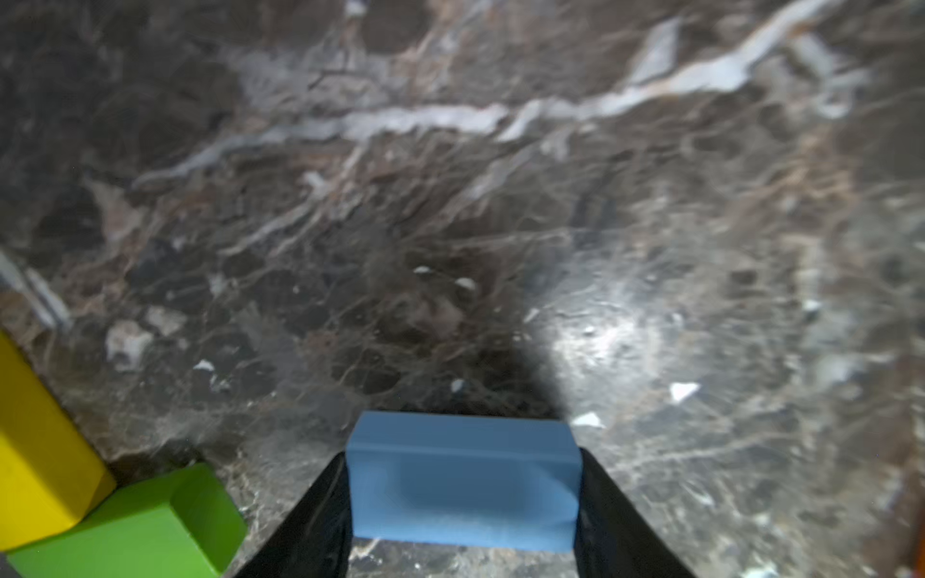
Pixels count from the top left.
* **the light blue block seen at column 460, row 480 long side:** 6 centimeters
* **camera range to the short green block seen at column 168, row 526:** 9 centimeters
